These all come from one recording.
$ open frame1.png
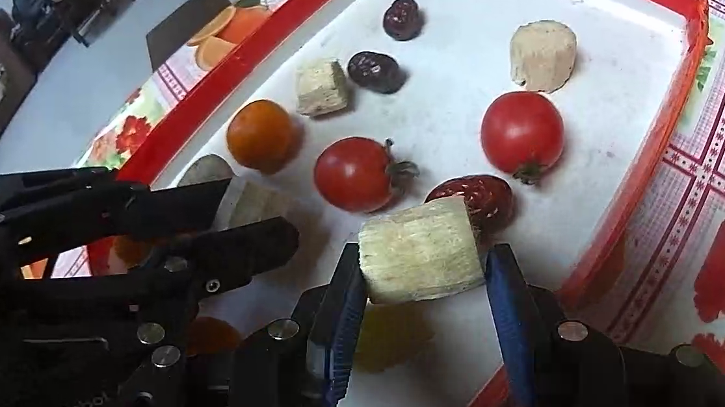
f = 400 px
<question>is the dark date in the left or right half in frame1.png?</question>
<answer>Right.</answer>
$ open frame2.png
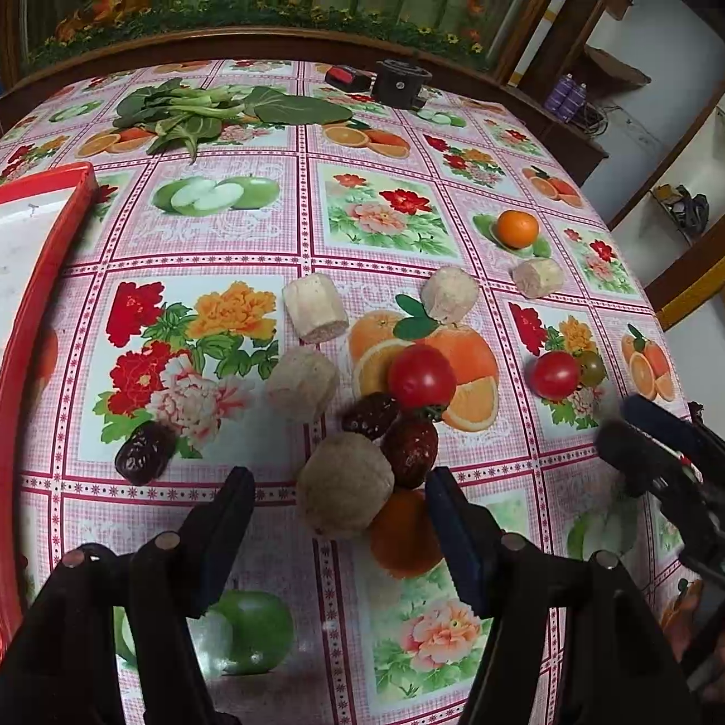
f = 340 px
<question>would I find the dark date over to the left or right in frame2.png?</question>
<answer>Left.</answer>
